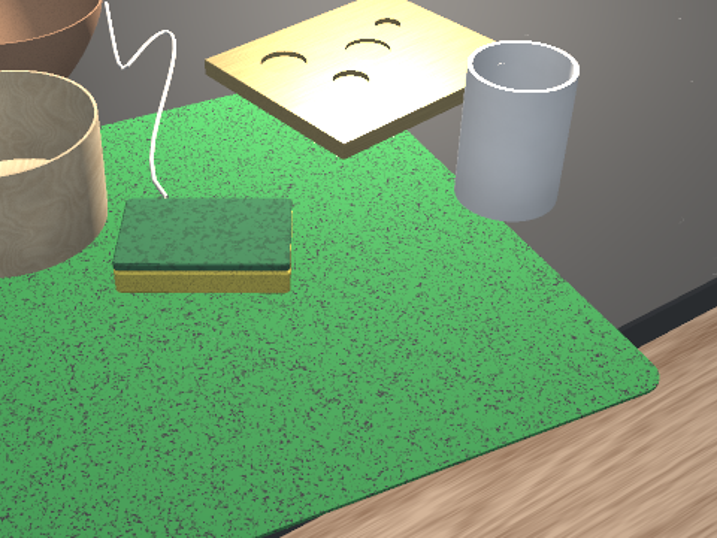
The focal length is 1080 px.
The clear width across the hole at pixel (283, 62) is 4 cm.
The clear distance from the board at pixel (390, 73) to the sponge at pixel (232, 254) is 9 cm.
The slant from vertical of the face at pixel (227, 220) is 90°.
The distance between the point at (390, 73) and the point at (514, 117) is 20 cm.
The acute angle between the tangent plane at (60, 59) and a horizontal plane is 63°.
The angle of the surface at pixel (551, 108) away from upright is 0°.
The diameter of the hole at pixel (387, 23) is 2 cm.
